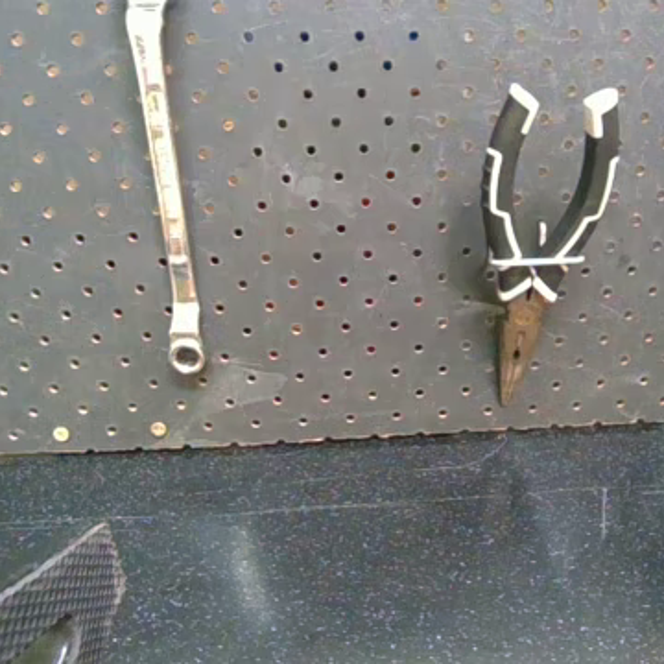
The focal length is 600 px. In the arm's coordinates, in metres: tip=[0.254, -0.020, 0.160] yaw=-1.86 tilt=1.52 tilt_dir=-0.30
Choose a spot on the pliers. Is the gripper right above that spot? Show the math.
Pliers: pixel (522, 270)
Spot straight below the gripper: below the image
Offset right in the image ≈ 0.051 m
Offset up in the image ≈ 0.198 m
Image right, in the arm's axes = (cos(yaw), sin(yaw)) = (cos(-1.86), sin(-1.86)) = (-0.285, -0.958)
Image up, in the arm's axes = (-sin(yaw), cos(yaw)) = (0.958, -0.285)
Move = offset right × image right + offset up × image up = 0.051 × (-0.285, -0.958) + 0.198 × (0.958, -0.285) = (0.175, -0.105) m
Goal = tip + move = (0.254, -0.020) + (0.175, -0.105) = (0.429, -0.125) m
Length of the move = √(0.175² + (-0.105)²) = 0.204 m
Lined up (within 0.02 m)? 0.204 ≥ 0.02, so no
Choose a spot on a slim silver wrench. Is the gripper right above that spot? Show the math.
Slim silver wrench: pixel (190, 351)
Spot straight below the gripper: below the image
Offset right in the image ≈ -0.116 m
Offset up in the image ≈ 0.195 m
Image right, in the arm's axes = (cos(yaw), sin(yaw)) = (cos(-1.86), sin(-1.86)) = (-0.285, -0.958)
Image up, in the arm's axes = (-sin(yaw), cos(yaw)) = (0.958, -0.285)
Move = offset right × image right + offset up × image up = -0.116 × (-0.285, -0.958) + 0.195 × (0.958, -0.285) = (0.220, 0.056) m
Goal = tip + move = (0.254, -0.020) + (0.220, 0.056) = (0.474, 0.036) m
Length of the move = √(0.220² + 0.056²) = 0.227 m
Lined up (within 0.02 m)? 0.227 ≥ 0.02, so no
